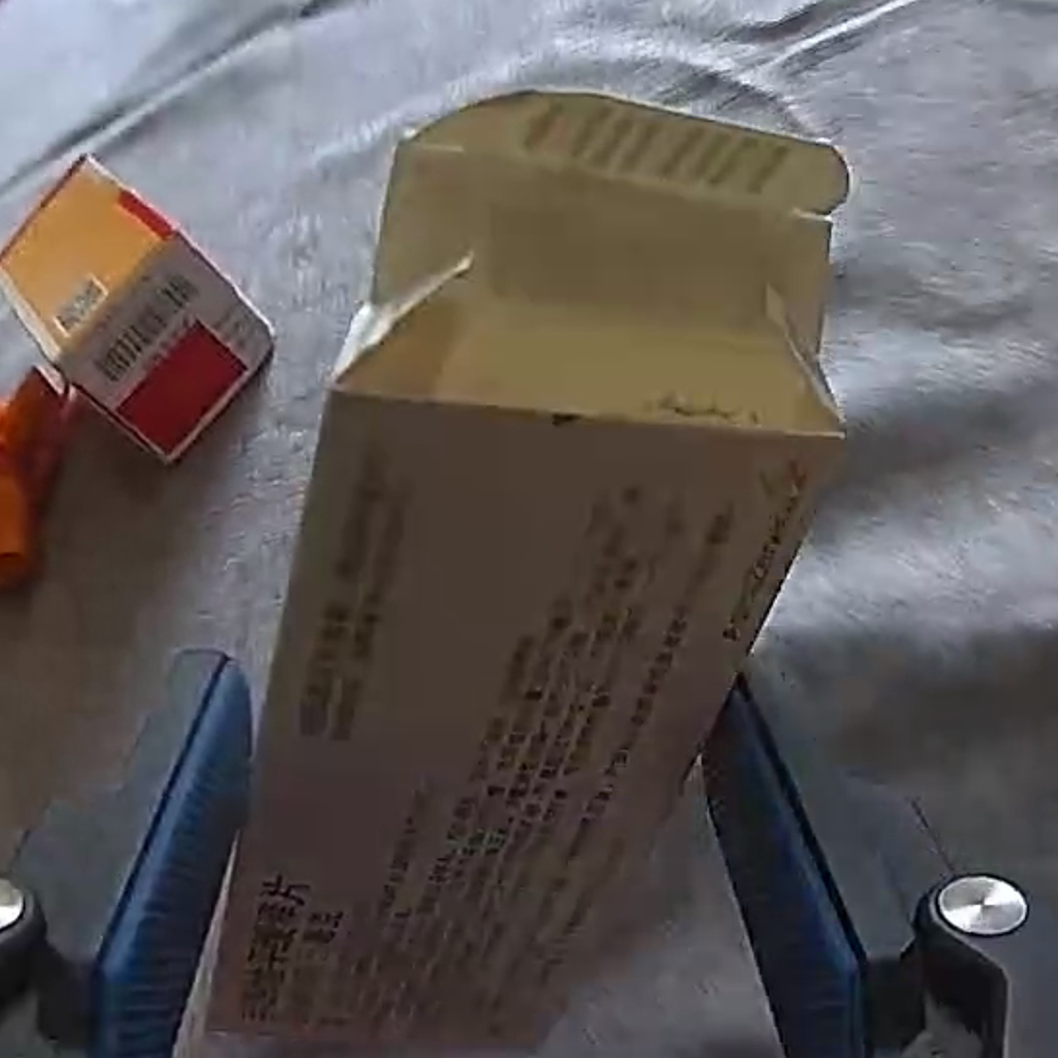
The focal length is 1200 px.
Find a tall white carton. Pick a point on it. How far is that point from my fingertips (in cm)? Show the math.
Where the fingertips would meet: at (473, 693), depth ≈ 12.9 cm
Tall white carton: at (543, 626), depth ≈ 10.2 cm
Forward = object depth − fingertip depth = 10.2 − 12.9 = -2.7 cm
Right of the fingertips ≈ 0.6 cm
Down from the fingertips ≈ -1.4 cm
Straight-line distance = √(forward² + right² + down²) = √((-2.7)² + 0.6² + (-1.4)²) = 3.1 cm
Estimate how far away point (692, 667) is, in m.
0.105
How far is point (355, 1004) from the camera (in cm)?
12.8
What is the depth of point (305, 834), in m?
0.112
